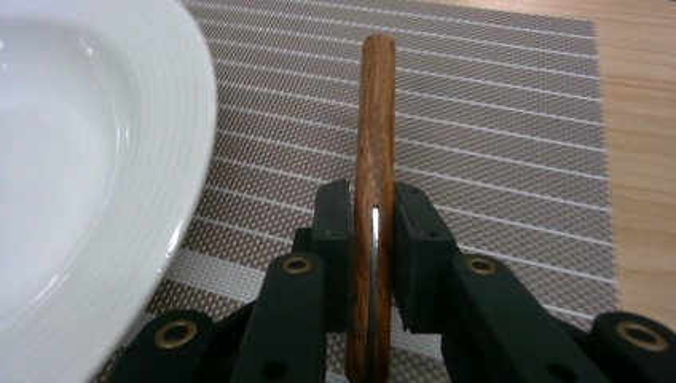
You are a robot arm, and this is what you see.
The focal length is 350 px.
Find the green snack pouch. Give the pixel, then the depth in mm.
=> not visible
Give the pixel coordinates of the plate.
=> (88, 136)
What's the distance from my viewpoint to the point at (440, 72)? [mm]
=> 147 millimetres
